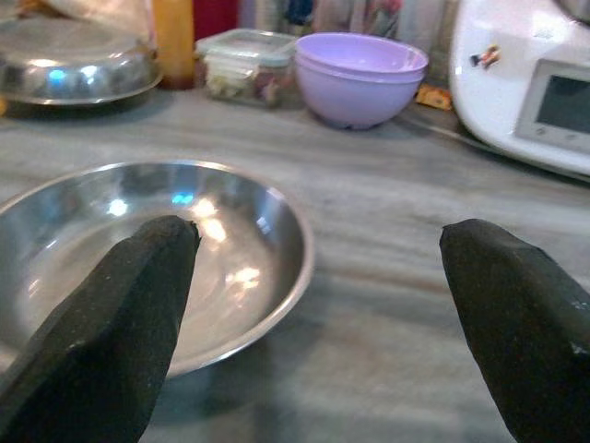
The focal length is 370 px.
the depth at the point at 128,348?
6.3cm
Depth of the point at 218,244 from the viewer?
20.7cm
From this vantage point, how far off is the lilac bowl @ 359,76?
34.0cm
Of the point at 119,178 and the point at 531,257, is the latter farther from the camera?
No
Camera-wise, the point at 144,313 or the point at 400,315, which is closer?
The point at 144,313
